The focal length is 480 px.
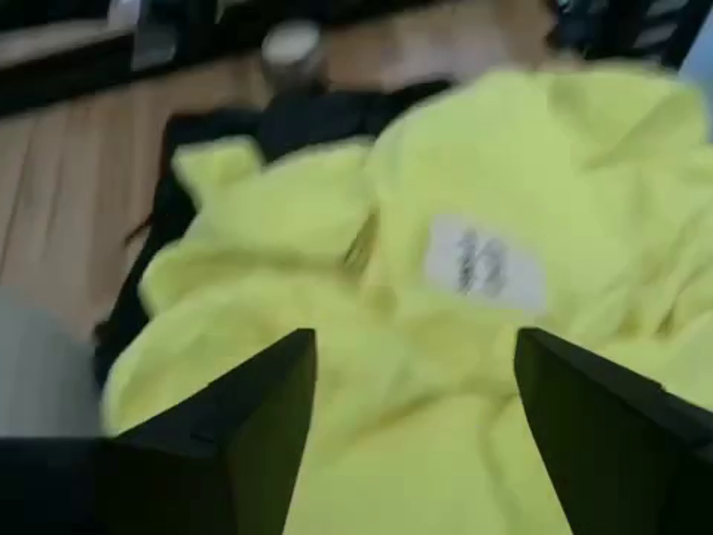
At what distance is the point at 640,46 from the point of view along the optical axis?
608 millimetres

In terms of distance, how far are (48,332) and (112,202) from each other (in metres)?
0.192

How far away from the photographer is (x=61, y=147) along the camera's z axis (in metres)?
0.528

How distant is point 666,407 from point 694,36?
2.398 feet

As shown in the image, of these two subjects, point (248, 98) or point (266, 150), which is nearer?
point (266, 150)

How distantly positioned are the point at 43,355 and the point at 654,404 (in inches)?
13.67

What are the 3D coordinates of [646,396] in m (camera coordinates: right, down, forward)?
(0.042, 0.019, 0.069)

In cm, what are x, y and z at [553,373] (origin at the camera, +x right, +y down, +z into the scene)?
(3.5, 1.9, 8.4)

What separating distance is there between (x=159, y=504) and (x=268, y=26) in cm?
57.6

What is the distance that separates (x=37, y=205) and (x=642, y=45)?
28.91 inches

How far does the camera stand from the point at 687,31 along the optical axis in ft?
1.957

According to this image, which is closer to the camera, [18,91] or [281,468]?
[281,468]

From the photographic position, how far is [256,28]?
53.8 centimetres

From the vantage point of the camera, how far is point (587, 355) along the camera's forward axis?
0.281 ft

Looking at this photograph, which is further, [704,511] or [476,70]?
[476,70]

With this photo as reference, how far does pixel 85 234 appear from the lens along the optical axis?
46.3 centimetres

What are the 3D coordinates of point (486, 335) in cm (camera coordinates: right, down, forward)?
(5.8, 3.0, 21.6)

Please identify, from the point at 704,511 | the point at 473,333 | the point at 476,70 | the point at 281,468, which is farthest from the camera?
the point at 476,70

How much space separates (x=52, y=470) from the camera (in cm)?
3.6

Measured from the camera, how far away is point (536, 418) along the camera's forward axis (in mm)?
92

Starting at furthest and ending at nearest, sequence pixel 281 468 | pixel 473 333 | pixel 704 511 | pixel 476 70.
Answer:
pixel 476 70
pixel 473 333
pixel 281 468
pixel 704 511

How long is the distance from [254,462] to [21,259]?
49.9 cm

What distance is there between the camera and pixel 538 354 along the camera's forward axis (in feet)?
0.296
